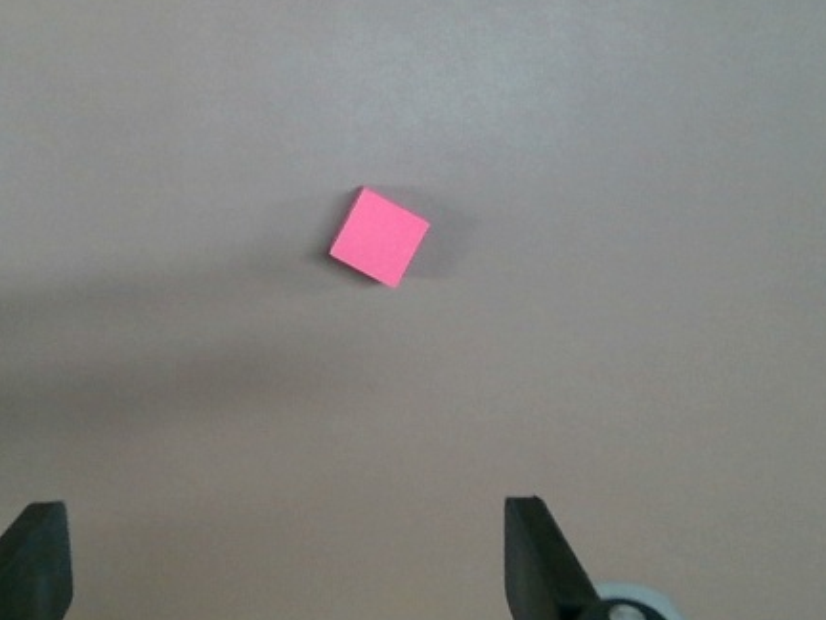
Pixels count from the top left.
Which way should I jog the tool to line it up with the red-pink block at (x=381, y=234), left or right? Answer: right
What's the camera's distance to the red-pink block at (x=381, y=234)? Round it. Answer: 59cm
